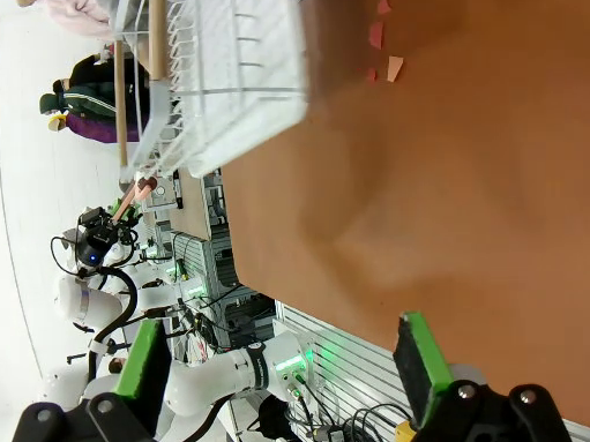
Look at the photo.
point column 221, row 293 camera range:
2.14 m.
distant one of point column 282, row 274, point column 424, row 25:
Point column 282, row 274.
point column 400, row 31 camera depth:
0.48 m.
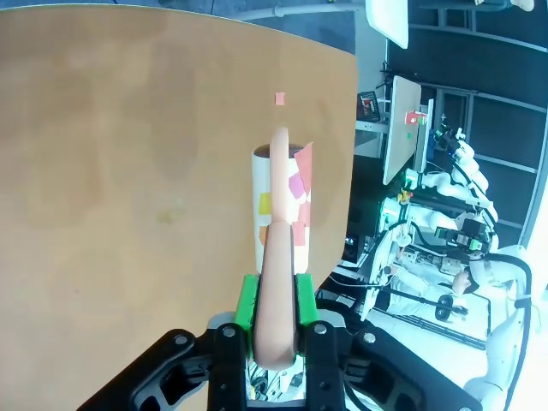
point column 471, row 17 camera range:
2.99 m.
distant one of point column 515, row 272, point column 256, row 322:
Point column 515, row 272.
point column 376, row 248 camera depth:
1.86 m.
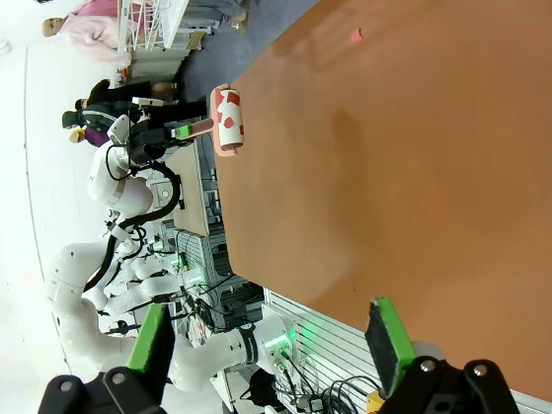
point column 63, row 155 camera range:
3.05 m.
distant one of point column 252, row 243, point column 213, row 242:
Point column 213, row 242.
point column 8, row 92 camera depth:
2.79 m.
